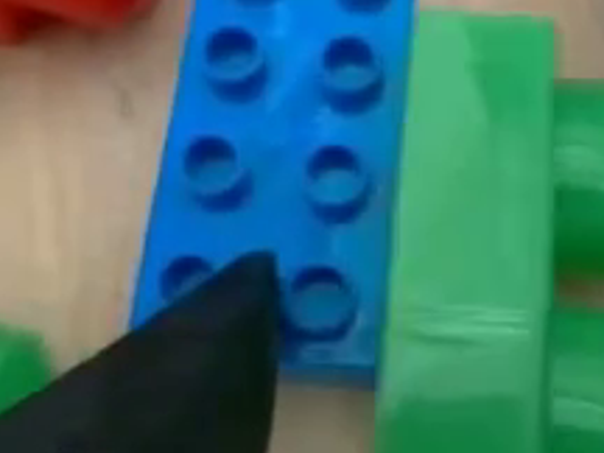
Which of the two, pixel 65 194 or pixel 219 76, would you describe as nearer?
pixel 219 76

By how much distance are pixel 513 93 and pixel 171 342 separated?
4.9cm

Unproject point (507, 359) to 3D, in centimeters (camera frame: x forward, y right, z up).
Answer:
(9.6, 2.2, -1.4)

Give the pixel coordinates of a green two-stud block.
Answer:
(501, 303)

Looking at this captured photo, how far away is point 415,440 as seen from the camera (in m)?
0.095

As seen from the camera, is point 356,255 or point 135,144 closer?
point 356,255

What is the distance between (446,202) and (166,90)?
0.190 ft

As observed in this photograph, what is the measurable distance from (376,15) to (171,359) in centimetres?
5.8

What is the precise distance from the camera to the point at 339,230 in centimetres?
11.0

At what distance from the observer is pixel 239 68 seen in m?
0.118

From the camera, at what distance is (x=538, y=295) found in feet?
0.322

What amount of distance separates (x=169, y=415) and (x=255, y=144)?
4.8 centimetres

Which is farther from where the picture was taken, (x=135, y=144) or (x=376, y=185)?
(x=135, y=144)

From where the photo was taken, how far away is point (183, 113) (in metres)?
0.118

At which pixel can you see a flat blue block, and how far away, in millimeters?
(281, 149), 115 millimeters

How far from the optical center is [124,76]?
144mm

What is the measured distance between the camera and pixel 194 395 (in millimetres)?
79

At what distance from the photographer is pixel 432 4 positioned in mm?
142

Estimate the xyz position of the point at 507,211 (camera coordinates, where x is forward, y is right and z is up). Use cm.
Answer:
(10.1, 2.3, 0.2)
